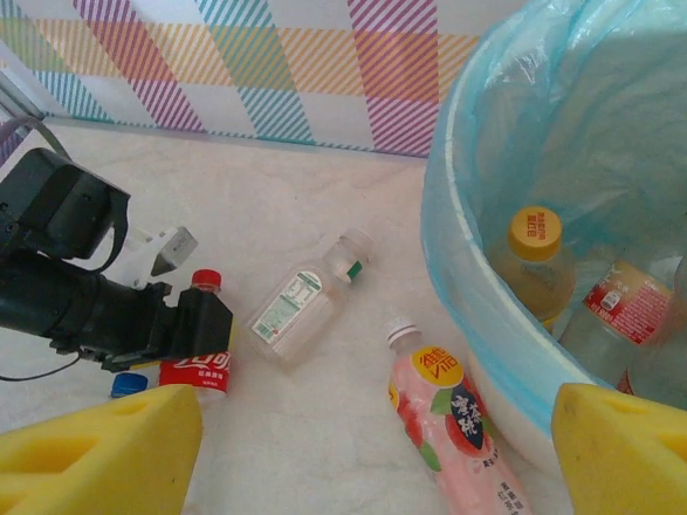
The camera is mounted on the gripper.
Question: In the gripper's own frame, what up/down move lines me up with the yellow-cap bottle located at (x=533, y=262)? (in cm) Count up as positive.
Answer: -6.5

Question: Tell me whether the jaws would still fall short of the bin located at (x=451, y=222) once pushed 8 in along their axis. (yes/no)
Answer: no

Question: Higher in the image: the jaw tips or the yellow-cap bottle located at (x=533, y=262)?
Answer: the yellow-cap bottle located at (x=533, y=262)

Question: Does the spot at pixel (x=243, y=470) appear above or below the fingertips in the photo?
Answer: below

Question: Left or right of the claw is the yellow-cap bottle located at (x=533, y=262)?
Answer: right

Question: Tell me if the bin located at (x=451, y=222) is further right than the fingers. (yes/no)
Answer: yes

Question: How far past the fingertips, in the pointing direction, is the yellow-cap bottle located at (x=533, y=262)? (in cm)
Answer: 17.5

